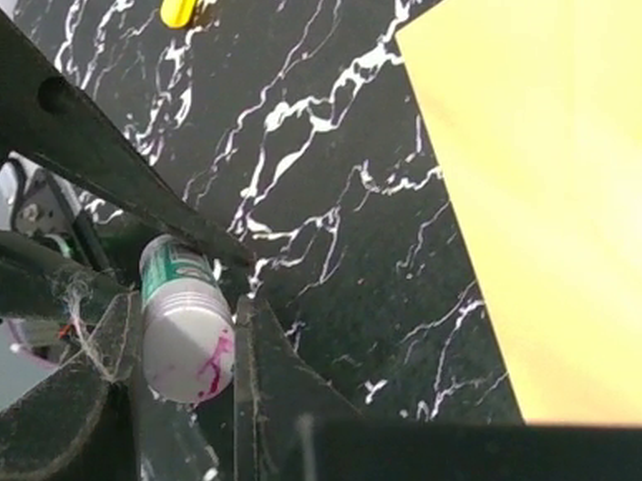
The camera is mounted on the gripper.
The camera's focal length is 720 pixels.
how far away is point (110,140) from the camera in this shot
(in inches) 6.4 inches
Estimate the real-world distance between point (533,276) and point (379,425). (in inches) 11.3 inches
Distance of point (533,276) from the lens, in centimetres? 30.9 centimetres
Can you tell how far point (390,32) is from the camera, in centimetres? 36.1 centimetres
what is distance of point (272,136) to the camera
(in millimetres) 415 millimetres
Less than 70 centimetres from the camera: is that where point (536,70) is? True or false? true
